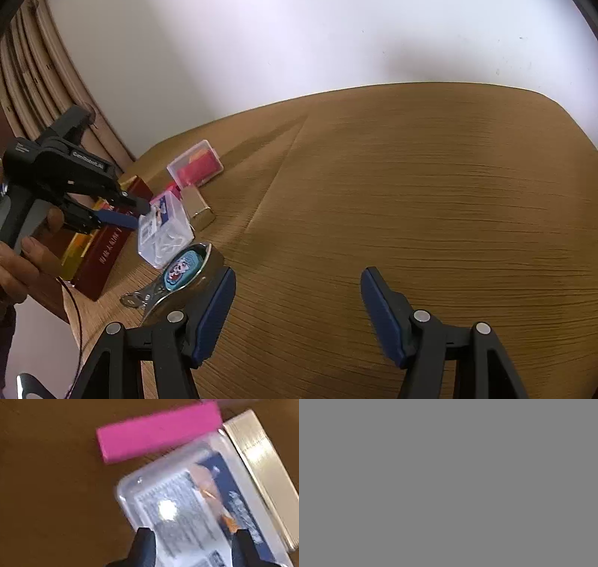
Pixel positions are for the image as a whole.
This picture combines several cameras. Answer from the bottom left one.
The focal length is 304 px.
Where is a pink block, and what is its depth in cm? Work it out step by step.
Pixel: (158, 431)
Edge pixels: (99, 446), (220, 417)
Apparent size = √((220 − 99)² + (446 − 417)²) = 124 px
Actual size ≈ 6.2 cm
Distance = focal length × actual size / apparent size = 304 × 6.2 / 124 = 15.2 cm
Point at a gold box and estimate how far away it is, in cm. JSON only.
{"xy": [269, 480], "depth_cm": 15.8}
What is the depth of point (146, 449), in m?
0.142
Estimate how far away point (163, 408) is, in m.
0.177
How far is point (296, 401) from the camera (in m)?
0.204
